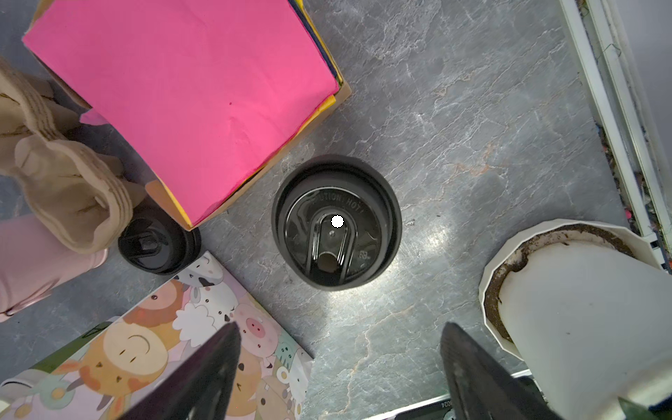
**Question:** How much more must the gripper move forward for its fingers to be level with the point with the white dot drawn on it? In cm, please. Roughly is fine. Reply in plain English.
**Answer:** Projected onto the approach axis, the distance from the fingertips to the point with the white dot drawn on it comes to 6 cm.

